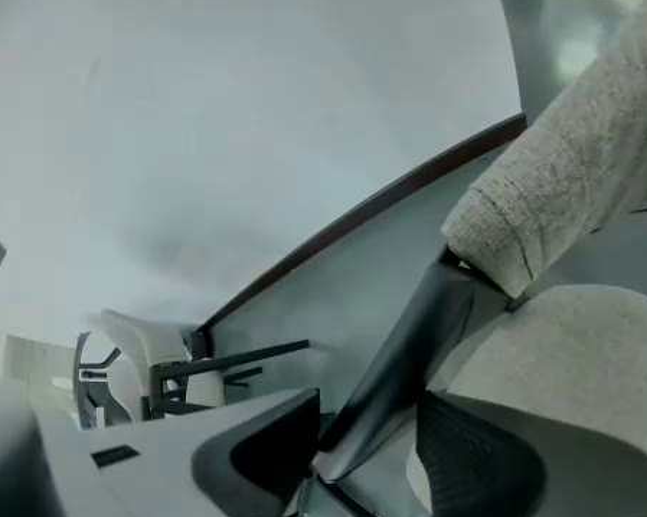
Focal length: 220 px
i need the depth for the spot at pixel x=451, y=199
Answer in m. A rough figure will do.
0.69 m
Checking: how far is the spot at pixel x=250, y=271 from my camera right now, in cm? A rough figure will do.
116 cm
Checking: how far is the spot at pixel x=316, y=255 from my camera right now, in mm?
1099 mm
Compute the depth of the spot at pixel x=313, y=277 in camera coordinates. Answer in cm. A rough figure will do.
107 cm
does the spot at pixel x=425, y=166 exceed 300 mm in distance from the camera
yes
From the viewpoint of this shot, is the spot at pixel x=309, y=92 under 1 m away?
yes
